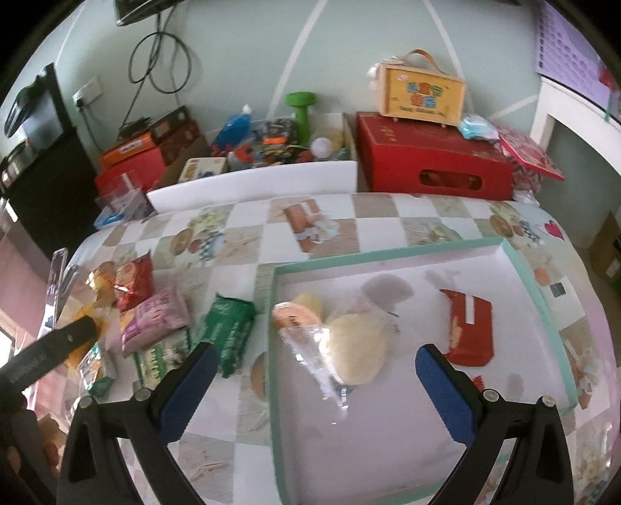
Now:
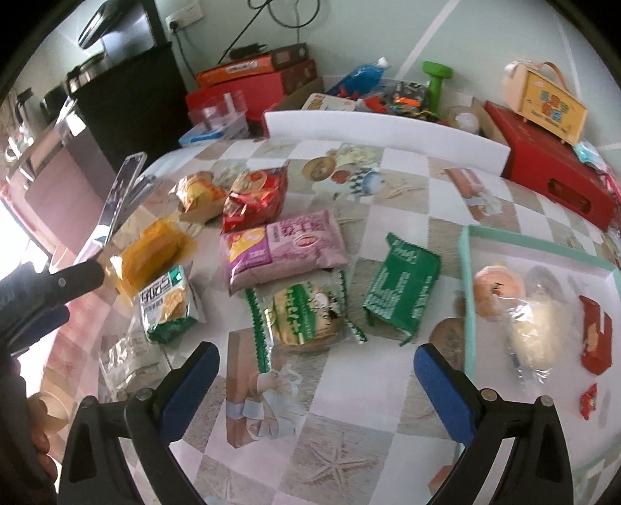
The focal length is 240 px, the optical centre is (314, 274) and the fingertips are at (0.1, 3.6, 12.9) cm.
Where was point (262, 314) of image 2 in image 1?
[141, 367]
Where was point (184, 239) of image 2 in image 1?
[100, 320]
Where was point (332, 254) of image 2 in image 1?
[174, 319]
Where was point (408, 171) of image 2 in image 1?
[247, 224]
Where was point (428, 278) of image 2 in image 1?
[235, 324]
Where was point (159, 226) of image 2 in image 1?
[82, 314]
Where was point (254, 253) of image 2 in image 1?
[130, 328]
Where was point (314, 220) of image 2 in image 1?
[163, 295]
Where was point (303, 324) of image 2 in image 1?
[160, 371]
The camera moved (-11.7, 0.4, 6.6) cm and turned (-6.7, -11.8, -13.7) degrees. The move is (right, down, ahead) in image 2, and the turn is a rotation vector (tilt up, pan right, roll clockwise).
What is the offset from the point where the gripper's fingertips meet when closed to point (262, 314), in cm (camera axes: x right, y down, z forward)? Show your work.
In image 1: (141, 367)
Lens distortion: too large to triangulate
Estimated depth: about 17.0 cm
Right of the camera = (x - centre x) * depth / focal length = (262 - 314) * 17.0 / 240 = -3.7 cm
Down from the camera = (y - centre y) * depth / focal length = (314 - 274) * 17.0 / 240 = 2.8 cm
From the fingertips = (right, down, depth) - fingertips = (-3.7, 2.8, 17.0) - (0.1, 3.6, 12.9) = (-3.8, -0.8, 4.1) cm
Would the fingertips close on that exact spot? no
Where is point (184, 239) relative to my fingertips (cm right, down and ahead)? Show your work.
In image 1: (100, 320)
Lens distortion: too large to triangulate
Estimated depth: about 22.3 cm
Right of the camera: about -13.6 cm
Down from the camera: about -3.7 cm
From the fingertips = (right, down, depth) - fingertips = (-13.6, -3.7, 22.3) - (0.1, 3.6, 12.9) = (-13.7, -7.3, 9.4) cm
Would the fingertips close on that exact spot? no
